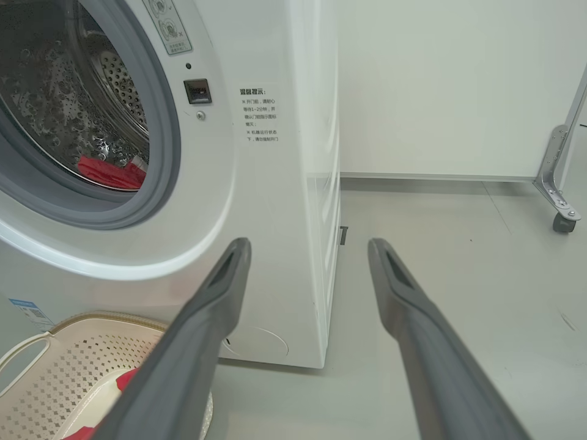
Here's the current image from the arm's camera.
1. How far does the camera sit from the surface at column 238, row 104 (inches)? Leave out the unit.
9.5
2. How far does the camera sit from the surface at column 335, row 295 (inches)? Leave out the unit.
24.4
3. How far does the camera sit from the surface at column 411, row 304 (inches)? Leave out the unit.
2.9
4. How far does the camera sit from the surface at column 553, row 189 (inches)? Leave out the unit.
30.4
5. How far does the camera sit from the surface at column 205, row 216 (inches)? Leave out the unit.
13.3
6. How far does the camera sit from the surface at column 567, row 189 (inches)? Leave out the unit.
33.8
